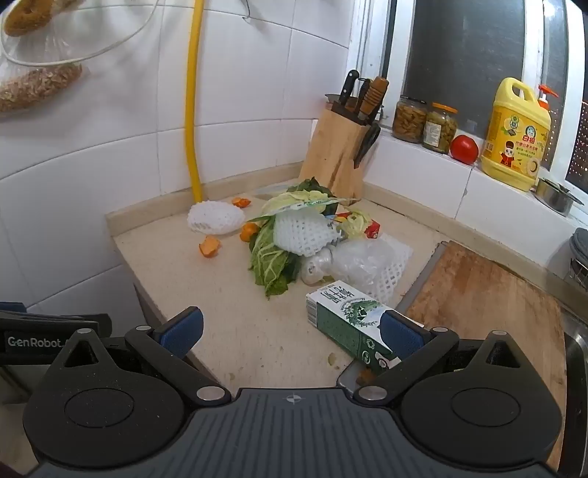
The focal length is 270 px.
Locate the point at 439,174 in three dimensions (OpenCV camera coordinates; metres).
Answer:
(0.328, -0.166, 0.534)

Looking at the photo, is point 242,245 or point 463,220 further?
point 463,220

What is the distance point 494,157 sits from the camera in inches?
16.59

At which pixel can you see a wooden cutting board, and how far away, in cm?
[489,305], 32.7 cm

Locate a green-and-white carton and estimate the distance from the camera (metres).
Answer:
[342, 316], 0.264 metres

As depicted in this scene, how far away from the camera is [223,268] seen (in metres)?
0.388

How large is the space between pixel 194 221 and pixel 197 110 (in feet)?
0.715

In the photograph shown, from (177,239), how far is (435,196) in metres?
0.548

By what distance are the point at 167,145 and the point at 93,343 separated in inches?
18.62

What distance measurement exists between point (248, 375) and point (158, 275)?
20.1cm

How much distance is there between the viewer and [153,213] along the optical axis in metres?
0.472

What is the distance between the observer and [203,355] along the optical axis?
265 millimetres

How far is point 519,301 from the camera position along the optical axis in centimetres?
33.5

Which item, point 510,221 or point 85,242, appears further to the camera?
point 510,221

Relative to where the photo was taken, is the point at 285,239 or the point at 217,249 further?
the point at 217,249

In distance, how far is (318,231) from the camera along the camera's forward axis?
14.28 inches

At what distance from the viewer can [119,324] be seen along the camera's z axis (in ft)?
1.694

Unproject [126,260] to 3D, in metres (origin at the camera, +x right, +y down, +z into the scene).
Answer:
(-0.259, 0.020, 0.369)

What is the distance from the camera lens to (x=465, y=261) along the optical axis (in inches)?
16.65
